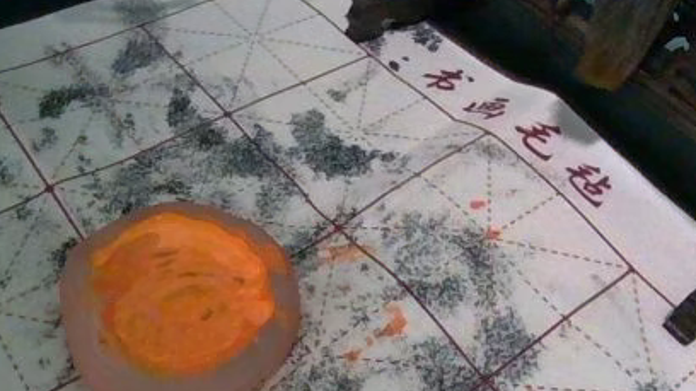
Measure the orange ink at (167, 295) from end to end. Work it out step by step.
Real span ≈ 6.8 cm
Opposite edges: (102, 314), (268, 268)
Span in the image = √((268 - 102)² + (314 - 268)²) = 172 px
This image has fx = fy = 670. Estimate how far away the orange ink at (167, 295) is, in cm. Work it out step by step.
Distance = focal length × real span / span in the image = 670 × 6.8 / 172 = 26.5 cm
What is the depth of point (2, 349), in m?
0.268
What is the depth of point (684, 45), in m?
0.297
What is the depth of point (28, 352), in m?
0.268
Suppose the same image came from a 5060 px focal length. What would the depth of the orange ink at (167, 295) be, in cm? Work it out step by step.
Distance = focal length × real span / span in the image = 5060 × 6.8 / 172 = 200.0 cm
